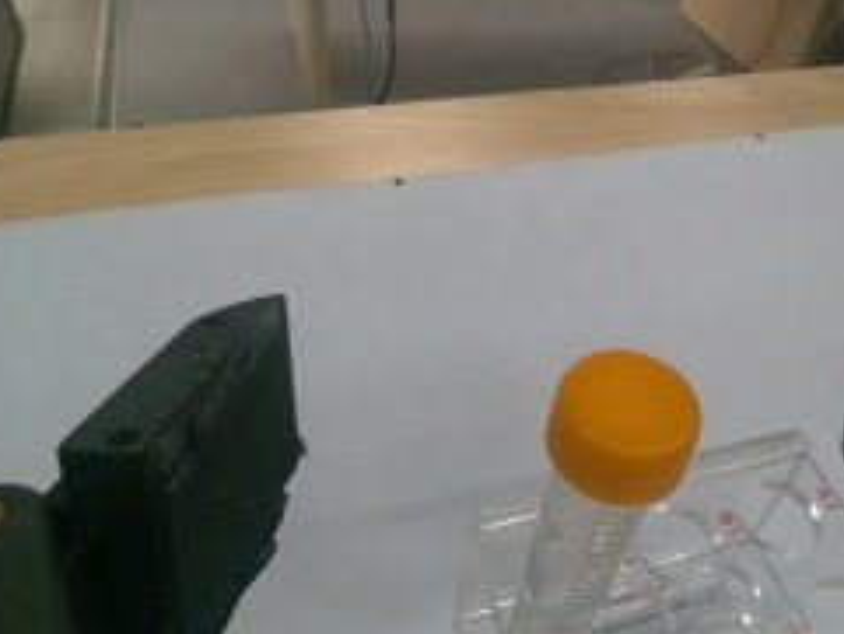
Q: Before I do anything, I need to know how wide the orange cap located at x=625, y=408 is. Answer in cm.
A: About 1.9 cm across.
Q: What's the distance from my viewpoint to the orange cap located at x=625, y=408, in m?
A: Looks like 0.106 m.
